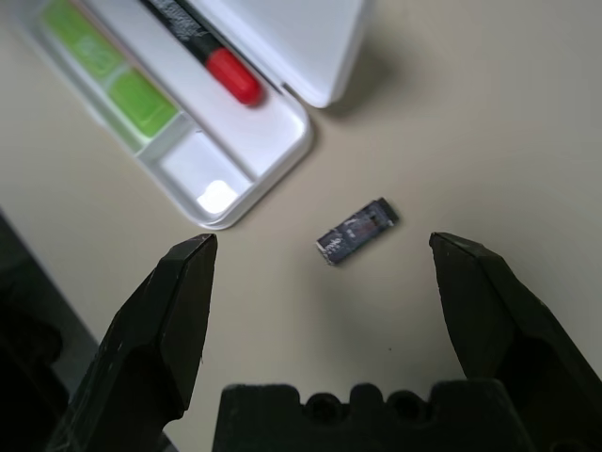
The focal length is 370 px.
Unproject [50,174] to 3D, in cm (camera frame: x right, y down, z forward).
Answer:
(-15.1, -3.1, 22.6)

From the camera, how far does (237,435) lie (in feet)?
0.182

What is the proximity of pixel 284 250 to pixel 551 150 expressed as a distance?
6.06 inches

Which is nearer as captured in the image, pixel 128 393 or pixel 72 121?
pixel 128 393

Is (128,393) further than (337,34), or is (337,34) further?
(337,34)

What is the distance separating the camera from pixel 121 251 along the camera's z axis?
0.707 feet

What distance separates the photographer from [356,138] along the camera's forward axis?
0.691 feet

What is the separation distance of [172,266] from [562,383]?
8.8cm

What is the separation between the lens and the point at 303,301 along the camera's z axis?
0.664 ft

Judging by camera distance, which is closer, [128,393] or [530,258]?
[128,393]

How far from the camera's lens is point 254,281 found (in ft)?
0.678

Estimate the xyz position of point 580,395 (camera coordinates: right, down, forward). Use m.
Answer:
(0.050, 0.030, 0.065)

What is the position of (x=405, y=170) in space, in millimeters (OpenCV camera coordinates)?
(61, -30, 205)

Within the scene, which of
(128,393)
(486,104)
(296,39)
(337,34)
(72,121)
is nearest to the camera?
(128,393)

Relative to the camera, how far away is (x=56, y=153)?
0.745ft

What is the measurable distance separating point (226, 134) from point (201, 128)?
0.015m

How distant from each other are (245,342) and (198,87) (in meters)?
0.150

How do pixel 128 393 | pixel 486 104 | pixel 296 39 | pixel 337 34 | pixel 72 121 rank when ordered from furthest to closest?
pixel 72 121 → pixel 486 104 → pixel 296 39 → pixel 337 34 → pixel 128 393

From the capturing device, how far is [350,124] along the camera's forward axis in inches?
8.36

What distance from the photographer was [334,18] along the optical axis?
0.154m

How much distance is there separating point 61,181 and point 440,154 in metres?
0.224

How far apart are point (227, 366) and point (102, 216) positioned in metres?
0.115

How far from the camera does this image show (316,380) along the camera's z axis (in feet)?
0.643
